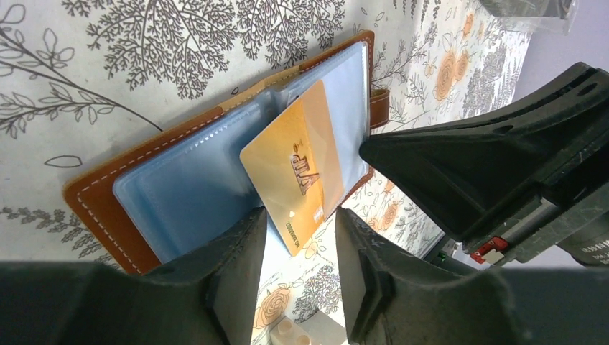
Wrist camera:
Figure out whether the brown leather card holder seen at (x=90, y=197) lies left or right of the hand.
left
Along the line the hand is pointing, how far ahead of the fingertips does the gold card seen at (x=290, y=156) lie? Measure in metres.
0.016
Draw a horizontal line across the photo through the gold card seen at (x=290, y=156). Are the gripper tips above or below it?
below
